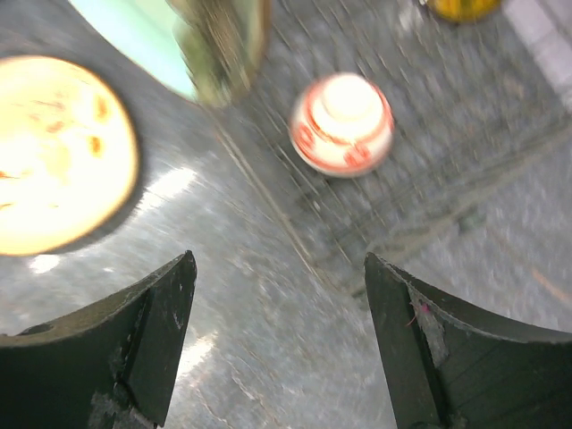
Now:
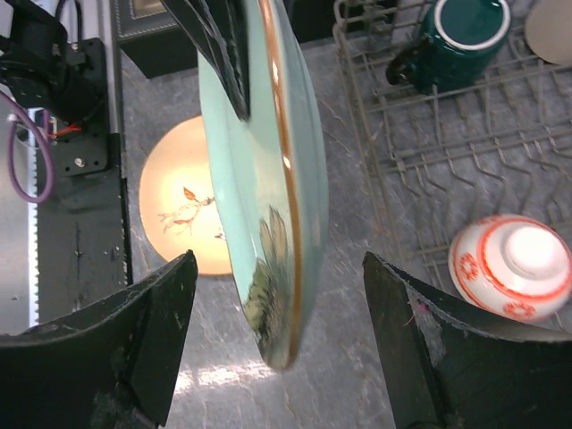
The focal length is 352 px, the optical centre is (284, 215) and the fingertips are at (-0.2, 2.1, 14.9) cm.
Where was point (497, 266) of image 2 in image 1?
[323, 122]
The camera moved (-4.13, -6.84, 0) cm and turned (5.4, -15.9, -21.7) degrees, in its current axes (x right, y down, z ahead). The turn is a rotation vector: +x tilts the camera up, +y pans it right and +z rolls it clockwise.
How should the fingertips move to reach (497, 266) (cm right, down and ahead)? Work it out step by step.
In image 1: (323, 122)
Lens distortion: small
Without the rotation = (323, 122) rotated by (-5.4, 15.9, 21.7) degrees = (452, 191)
Shift in y = 191 - 266 = -75 px
Pixels from centre = 191 - 215 = -24 px
Depth = (focal length · move down - pixels from centre · move ahead) / shift = (352 · (-6.84) - (-24) · 0) / (-75) = (-2407.68 - 0) / (-75) = -2407.68 / (-75) = 32.1 cm
Right of the camera ≈ 19.7 cm
Down from the camera ≈ 4.8 cm
From the fingertips = (right, down, depth) - fingertips = (19.7, 4.8, 32.1) - (-0.2, 2.1, 14.9) = (19.9, 2.7, 17.2) cm
Between the fingers? no
